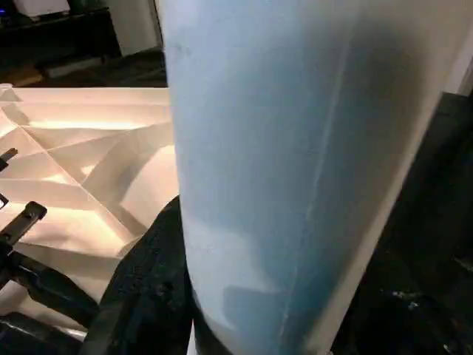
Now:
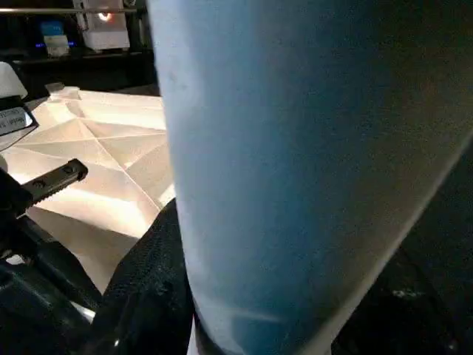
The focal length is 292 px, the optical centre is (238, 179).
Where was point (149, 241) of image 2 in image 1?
on the gripper
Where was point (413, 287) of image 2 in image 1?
on the gripper
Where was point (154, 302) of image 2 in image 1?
on the gripper
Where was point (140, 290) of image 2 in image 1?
on the gripper
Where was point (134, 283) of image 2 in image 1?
on the gripper
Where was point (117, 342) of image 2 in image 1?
on the gripper
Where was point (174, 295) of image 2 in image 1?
on the gripper
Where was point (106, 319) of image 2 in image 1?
on the gripper
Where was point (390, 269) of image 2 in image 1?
on the gripper
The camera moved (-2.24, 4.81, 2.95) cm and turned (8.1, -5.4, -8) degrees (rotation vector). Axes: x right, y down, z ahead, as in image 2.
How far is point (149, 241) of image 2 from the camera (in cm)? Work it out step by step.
Match in image 1: it moves with the camera, so can't triangulate
Depth ≈ 7.5 cm
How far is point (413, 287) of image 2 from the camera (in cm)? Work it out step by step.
Match in image 1: it moves with the camera, so can't triangulate
Depth ≈ 6.6 cm
